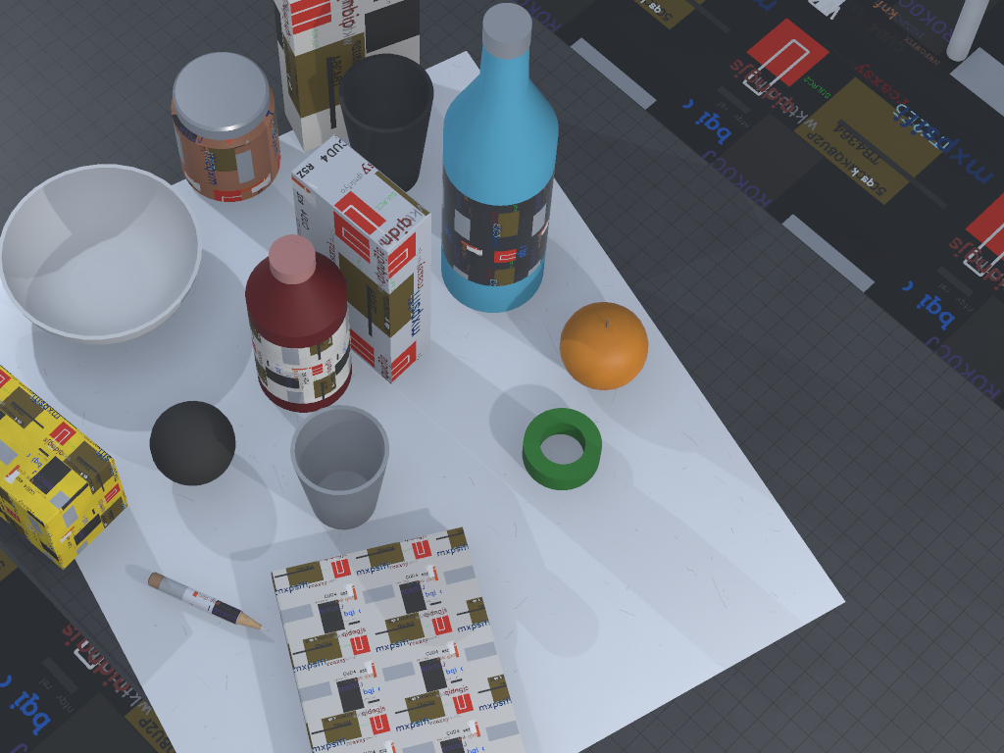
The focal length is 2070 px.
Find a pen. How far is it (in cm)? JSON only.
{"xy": [202, 601], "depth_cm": 139.3}
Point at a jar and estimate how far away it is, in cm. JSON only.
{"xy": [225, 126], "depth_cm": 145.9}
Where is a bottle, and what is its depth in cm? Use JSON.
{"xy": [498, 173], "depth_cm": 134.3}
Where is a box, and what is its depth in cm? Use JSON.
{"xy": [370, 252], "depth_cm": 133.4}
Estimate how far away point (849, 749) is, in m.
1.373
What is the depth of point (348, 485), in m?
1.441
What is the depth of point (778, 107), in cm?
269.6
